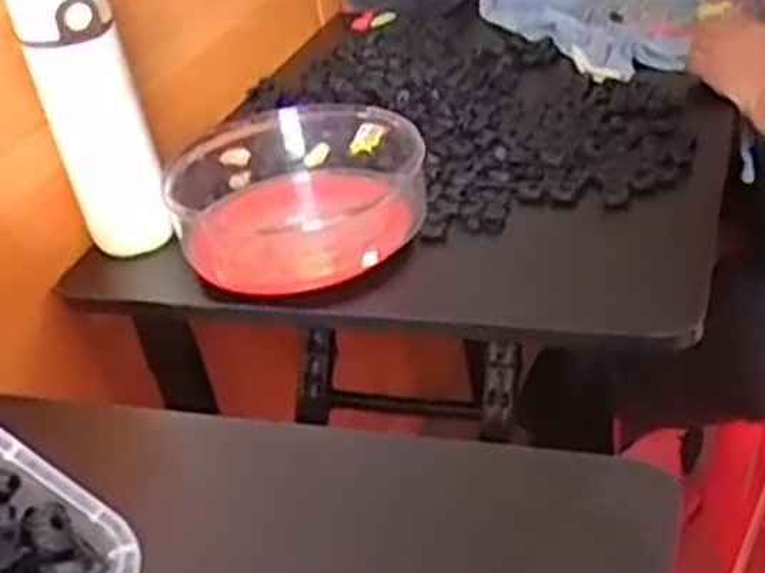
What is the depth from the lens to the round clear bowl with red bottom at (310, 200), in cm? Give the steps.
Edges: (163, 196), (427, 196)
Real span across the line of sight: about 21.1 cm
Span in pixels = 427 - 163 = 264 px
Focal length: about 1030 px
Depth = focal length * real span / span in pixels = 1030 * 21.1 / 264 = 82.3 cm
